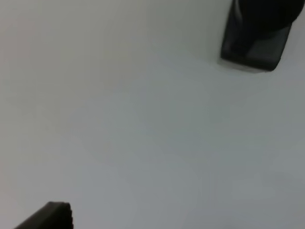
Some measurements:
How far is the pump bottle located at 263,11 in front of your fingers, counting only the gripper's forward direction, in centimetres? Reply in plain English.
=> For the fingertips to be even with the pump bottle located at 263,11, the arm must advance 10.4 cm.
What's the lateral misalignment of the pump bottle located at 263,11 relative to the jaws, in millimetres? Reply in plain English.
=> In the left-right direction, the pump bottle located at 263,11 is displaced from the claw by 32 mm right.
